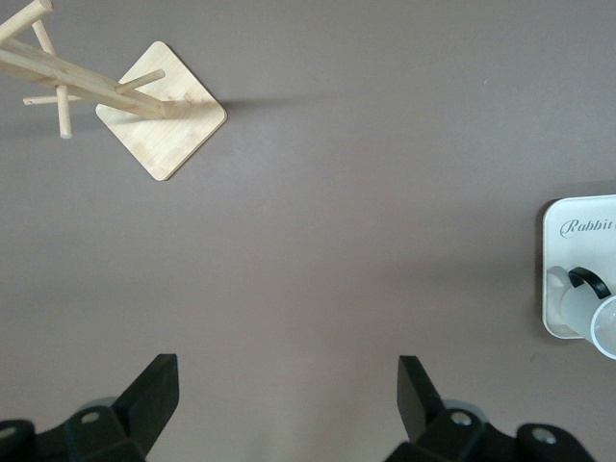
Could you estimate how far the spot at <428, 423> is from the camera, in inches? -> Roughly 4.4 in from the viewpoint.
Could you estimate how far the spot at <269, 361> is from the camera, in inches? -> Roughly 25.3 in from the viewpoint.
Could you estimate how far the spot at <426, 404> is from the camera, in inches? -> Roughly 4.6 in from the viewpoint.
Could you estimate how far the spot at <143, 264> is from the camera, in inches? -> Roughly 25.2 in from the viewpoint.
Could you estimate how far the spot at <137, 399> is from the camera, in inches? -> Roughly 4.6 in from the viewpoint.
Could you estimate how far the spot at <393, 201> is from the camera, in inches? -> Roughly 23.0 in from the viewpoint.
